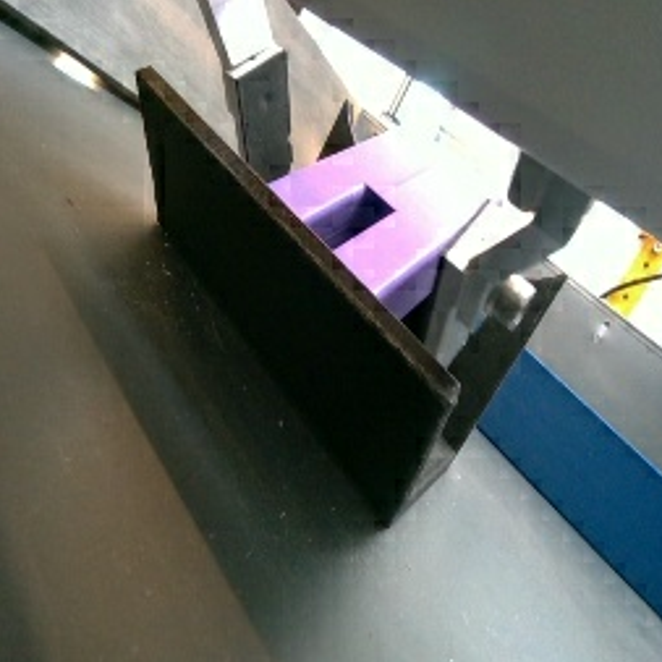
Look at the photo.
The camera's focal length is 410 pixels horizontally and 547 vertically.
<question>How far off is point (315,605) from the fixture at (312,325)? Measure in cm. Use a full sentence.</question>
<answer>The actual distance between the fixture at (312,325) and point (315,605) is close to 4.7 cm.</answer>
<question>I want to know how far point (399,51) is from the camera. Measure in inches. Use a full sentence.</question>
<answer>The camera is separated from point (399,51) by 3.2 in.</answer>
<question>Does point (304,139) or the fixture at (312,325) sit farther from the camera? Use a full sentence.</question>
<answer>Looking at point (304,139) and the fixture at (312,325), the one further back is point (304,139).</answer>
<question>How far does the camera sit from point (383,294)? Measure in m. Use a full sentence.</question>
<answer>From where the picture was taken, point (383,294) is about 0.126 m away.</answer>
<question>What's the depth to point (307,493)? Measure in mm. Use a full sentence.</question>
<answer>Point (307,493) appears at a camera distance of 97 mm.</answer>
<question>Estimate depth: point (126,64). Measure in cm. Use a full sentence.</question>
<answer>From the viewpoint of this photo, point (126,64) is 27.5 cm away.</answer>
